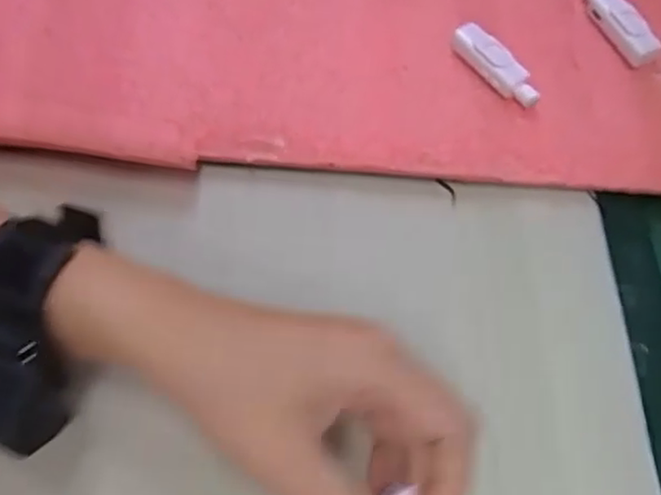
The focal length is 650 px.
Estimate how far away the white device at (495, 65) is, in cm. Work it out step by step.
Endpoints: (456, 28), (536, 104)
True size ≈ 5.8 cm
Size in the image = √((536 − 456)² + (104 − 28)²) = 110 px
Depth = focal length × true size ÷ size in the image = 650 × 5.8 ÷ 110 = 34.3 cm
